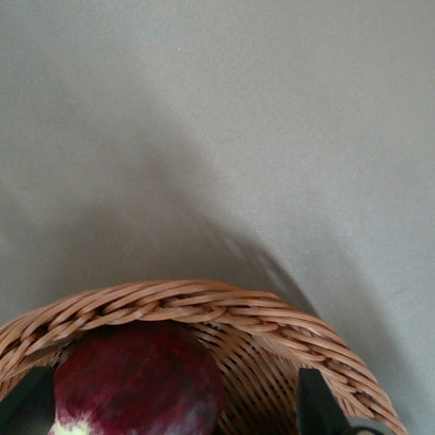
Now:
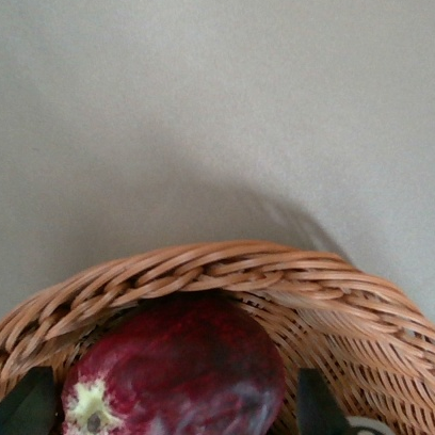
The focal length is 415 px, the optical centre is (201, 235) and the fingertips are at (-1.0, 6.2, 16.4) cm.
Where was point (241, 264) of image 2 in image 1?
[192, 300]
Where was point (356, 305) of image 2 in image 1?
[290, 337]
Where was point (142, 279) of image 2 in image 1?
[108, 308]
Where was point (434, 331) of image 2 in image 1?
[357, 361]
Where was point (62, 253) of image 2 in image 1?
[47, 273]
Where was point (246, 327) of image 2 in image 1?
[198, 353]
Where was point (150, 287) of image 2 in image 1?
[115, 315]
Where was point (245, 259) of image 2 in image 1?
[196, 295]
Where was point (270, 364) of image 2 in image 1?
[216, 383]
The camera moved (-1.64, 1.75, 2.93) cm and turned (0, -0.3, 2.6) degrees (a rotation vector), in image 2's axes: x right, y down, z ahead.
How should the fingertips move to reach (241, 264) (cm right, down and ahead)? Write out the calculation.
In image 1: (192, 300)
Lens distortion: small
Without the rotation = (192, 300) rotated by (0, 0.3, -2.6) degrees = (197, 300)
Disparity in x = 197 - 241 = -44 px
Pixels from centre = 197 - 201 = -4 px
Depth = (focal length * move right - pixels from centre * move ahead) / disparity = (415 * (-1.64) - (-4) * 2.93) / (-44) = (-680.6 - (-11.72)) / (-44) = -668.88 / (-44) = 15.2 cm
Right of the camera = (x - centre x) * depth / focal length = (241 - 201) * 15.2 / 415 = 1.5 cm
Down from the camera = (y - centre y) * depth / focal length = (264 - 235) * 15.2 / 415 = 1.1 cm
Offset = (right, down, depth) - fingertips = (1.5, 1.1, 15.2) - (-1.0, 6.2, 16.4) = (2.5, -5.1, -1.2) cm
If I closed now, would that point be between the fingertips? no
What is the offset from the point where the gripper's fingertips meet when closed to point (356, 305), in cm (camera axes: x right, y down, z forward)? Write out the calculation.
In image 1: (290, 337)
Lens distortion: small
Without the rotation = (290, 337) rotated by (0, 0.3, -2.6) degrees = (297, 333)
Disparity in x = 297 - 356 = -59 px
Pixels from centre = 297 - 201 = 96 px
Depth = (focal length * move right - pixels from centre * move ahead) / disparity = (415 * (-1.64) - 96 * 2.93) / (-59) = (-680.6 - 281.28) / (-59) = -961.88 / (-59) = 16.3 cm
Right of the camera = (x - centre x) * depth / focal length = (356 - 201) * 16.3 / 415 = 6.1 cm
Down from the camera = (y - centre y) * depth / focal length = (305 - 235) * 16.3 / 415 = 2.7 cm
Offset = (right, down, depth) - fingertips = (6.1, 2.7, 16.3) - (-1.0, 6.2, 16.4) = (7.1, -3.5, -0.1) cm
If I closed now, would that point be between the fingertips? no
